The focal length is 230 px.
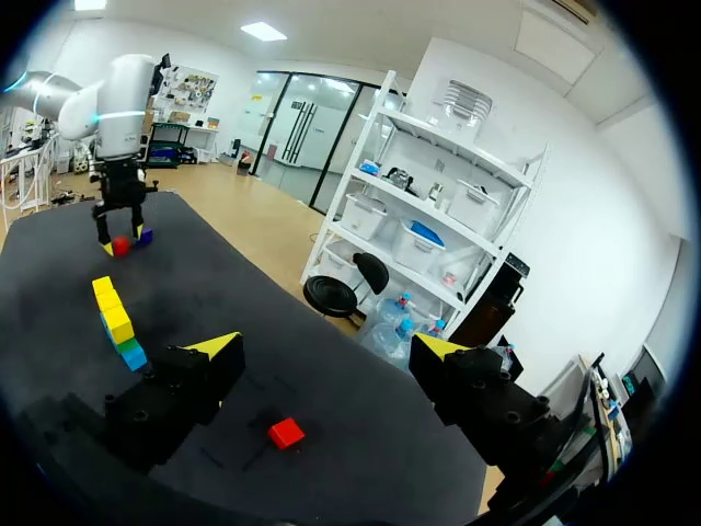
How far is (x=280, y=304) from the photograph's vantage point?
0.454 meters

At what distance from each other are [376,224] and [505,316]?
1140 millimetres

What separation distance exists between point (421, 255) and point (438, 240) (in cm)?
17.7

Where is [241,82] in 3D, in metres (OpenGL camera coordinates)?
(-1.782, 3.297, -3.258)

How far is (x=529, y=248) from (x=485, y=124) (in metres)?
1.016

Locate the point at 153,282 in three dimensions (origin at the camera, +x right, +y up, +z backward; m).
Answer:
(-0.342, -0.052, -0.338)

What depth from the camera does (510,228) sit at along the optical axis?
134.6 cm

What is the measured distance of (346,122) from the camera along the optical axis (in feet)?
10.073

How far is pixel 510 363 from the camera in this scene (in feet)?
3.923

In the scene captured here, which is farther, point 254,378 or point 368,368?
point 368,368

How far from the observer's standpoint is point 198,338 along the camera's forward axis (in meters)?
0.300

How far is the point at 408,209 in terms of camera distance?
5.725ft

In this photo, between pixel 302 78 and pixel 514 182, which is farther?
pixel 302 78

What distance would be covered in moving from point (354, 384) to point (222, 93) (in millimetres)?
4705

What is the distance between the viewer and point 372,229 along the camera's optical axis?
151.7cm

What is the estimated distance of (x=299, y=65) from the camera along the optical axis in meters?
3.004

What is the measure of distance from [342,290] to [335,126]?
2876 millimetres

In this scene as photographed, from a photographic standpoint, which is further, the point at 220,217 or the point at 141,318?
the point at 220,217

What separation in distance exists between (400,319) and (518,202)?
1.216 metres

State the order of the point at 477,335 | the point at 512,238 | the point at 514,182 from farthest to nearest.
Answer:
the point at 477,335, the point at 514,182, the point at 512,238

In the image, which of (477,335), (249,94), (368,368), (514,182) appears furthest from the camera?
(249,94)

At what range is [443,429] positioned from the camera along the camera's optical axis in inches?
11.76

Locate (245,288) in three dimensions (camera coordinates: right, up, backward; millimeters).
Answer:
(-182, -70, -448)
